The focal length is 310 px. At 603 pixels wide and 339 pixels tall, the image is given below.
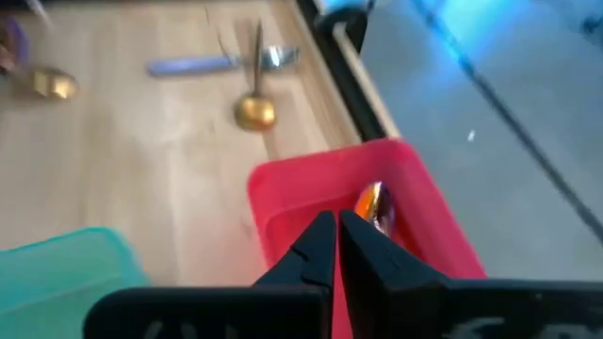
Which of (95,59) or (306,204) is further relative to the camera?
(95,59)

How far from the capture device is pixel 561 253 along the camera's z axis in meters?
1.299

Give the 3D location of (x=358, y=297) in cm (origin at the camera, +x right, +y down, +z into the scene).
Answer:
(1.3, 3.1, 7.6)

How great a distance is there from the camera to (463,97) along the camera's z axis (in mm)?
1781

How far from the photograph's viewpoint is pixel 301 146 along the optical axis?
30.9 cm

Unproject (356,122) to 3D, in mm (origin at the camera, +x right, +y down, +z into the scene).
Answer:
(53, -51, 329)

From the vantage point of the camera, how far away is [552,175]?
1.533 meters

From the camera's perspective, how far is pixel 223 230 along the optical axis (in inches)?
9.98

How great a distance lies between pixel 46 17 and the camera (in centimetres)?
36.3

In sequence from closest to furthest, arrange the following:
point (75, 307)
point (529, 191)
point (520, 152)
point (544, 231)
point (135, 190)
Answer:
point (75, 307) → point (135, 190) → point (544, 231) → point (529, 191) → point (520, 152)

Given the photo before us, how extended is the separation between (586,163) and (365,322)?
6.921 feet

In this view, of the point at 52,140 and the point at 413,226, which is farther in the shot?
the point at 52,140

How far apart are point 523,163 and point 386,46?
1046mm

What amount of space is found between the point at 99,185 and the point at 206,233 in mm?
104

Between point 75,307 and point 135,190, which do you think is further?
point 135,190

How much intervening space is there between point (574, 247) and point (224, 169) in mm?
1649

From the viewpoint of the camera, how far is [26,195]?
0.249m

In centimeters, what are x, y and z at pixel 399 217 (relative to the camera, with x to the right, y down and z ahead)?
(7.9, 4.0, 26.3)

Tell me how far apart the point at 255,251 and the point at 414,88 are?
1758 mm

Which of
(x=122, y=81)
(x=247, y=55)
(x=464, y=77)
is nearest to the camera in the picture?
(x=122, y=81)

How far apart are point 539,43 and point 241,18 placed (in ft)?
8.444

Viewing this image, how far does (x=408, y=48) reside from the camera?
6.506ft

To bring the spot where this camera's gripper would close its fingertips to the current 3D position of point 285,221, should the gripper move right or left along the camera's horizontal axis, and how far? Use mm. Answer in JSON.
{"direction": "left", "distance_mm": 28}

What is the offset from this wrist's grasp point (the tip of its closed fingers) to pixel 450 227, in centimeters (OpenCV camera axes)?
(8.8, 2.1, 10.1)

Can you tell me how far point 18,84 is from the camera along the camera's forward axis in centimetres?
30.8

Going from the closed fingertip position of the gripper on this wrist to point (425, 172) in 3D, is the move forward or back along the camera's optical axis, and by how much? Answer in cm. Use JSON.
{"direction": "forward", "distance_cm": 11.2}

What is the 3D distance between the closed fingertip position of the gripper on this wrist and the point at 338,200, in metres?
0.168
